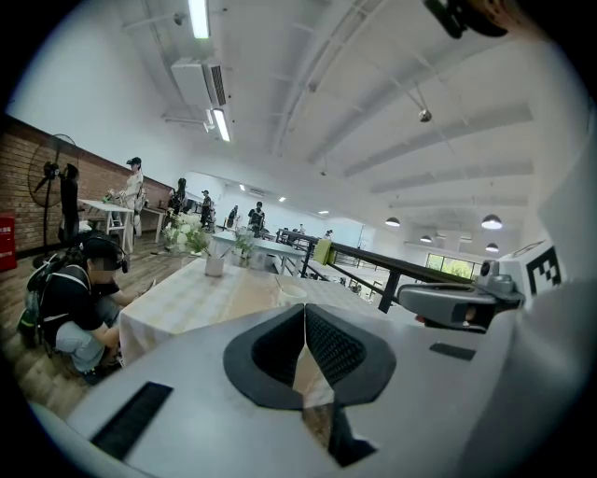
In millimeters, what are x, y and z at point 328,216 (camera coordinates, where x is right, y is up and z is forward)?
(987, 808, 5020)

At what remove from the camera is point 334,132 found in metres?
2.52

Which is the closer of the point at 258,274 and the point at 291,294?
the point at 291,294

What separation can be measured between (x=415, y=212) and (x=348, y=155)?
3206 millimetres

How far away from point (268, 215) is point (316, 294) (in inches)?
172.23

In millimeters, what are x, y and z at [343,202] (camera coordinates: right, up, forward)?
(1370, 1180, 4393)

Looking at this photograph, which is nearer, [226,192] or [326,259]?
[326,259]

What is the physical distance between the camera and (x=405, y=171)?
288.8 centimetres

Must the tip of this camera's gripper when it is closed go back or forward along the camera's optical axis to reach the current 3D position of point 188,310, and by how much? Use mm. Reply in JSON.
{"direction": "forward", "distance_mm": 164}

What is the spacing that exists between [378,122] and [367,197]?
9.114ft

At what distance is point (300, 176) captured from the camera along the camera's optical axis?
4.00 m

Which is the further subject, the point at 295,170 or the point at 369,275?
the point at 369,275

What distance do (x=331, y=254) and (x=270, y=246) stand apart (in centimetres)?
80.5

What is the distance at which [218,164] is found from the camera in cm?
334.1

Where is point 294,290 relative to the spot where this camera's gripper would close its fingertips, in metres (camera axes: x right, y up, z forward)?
(-0.033, -0.123, 0.341)

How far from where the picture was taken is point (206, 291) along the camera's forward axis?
1.262 ft

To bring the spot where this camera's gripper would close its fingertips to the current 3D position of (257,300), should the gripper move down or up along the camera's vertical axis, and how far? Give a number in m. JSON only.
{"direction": "down", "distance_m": 0.159}

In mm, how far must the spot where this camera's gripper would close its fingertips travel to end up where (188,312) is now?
352

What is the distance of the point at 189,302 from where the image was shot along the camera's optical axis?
0.30m

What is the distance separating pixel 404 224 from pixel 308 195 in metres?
3.87

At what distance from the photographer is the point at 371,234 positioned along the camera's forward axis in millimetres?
4747

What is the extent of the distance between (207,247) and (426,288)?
0.63m

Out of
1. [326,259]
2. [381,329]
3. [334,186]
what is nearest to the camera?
[381,329]

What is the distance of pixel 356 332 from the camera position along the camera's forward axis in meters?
0.06

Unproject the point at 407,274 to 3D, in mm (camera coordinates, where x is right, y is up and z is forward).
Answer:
(568, -193, 641)

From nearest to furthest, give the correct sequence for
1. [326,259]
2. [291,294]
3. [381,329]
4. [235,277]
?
[381,329], [291,294], [235,277], [326,259]

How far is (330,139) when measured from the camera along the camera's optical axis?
9.162ft
